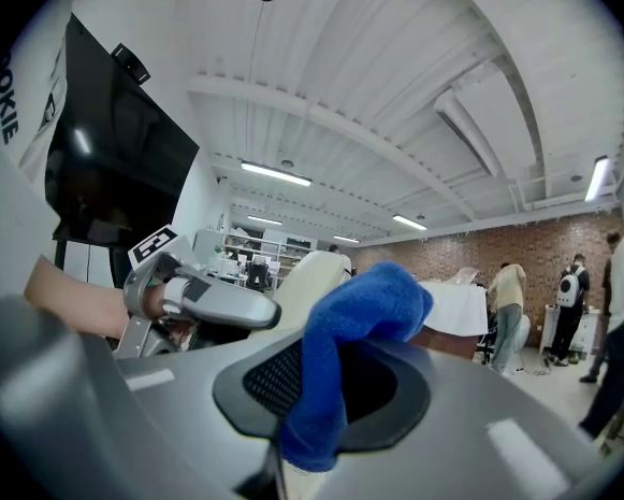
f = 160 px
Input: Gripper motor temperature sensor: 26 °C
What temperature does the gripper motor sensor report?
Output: The gripper motor sensor reports 26 °C.
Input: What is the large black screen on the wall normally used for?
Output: It is normally used for showing videos, pictures or presentations.
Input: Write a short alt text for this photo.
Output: Gripper holding a cloth in a busy workspace
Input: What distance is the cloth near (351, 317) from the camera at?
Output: 0.08 meters
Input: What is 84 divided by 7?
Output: 12
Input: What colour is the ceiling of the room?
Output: White
